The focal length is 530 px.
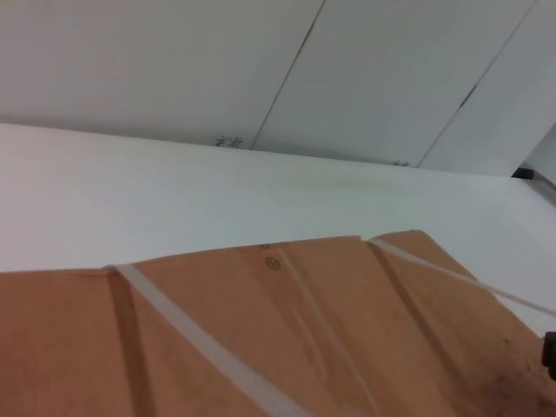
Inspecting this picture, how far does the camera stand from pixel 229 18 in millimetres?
635

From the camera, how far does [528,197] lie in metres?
1.17

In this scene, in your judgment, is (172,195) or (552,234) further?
(552,234)

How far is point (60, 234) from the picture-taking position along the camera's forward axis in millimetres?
483

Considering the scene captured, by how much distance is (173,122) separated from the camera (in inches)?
27.60

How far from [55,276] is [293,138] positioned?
0.49 meters

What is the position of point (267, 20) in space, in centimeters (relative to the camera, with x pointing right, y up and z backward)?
(-0.6, 23.6, -65.9)

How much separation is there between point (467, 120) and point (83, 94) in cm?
69.6

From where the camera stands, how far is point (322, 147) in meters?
0.87

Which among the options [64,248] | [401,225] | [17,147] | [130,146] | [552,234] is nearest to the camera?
[64,248]

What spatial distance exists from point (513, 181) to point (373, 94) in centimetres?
57.4

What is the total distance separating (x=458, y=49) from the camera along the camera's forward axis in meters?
0.85

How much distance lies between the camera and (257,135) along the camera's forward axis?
0.79 meters

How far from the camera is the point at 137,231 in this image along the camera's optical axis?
530 millimetres

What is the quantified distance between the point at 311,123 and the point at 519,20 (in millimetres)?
384

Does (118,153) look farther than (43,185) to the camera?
Yes

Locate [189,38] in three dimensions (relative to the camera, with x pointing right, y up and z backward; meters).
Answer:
(-0.097, 0.204, -0.630)

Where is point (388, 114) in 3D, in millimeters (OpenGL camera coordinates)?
(193, 161, -881)

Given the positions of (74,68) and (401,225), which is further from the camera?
(401,225)

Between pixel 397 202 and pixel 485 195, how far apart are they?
304mm

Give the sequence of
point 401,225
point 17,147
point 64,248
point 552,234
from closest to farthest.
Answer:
point 64,248 → point 17,147 → point 401,225 → point 552,234

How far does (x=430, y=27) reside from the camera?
0.79 metres

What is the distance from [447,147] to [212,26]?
1.893ft
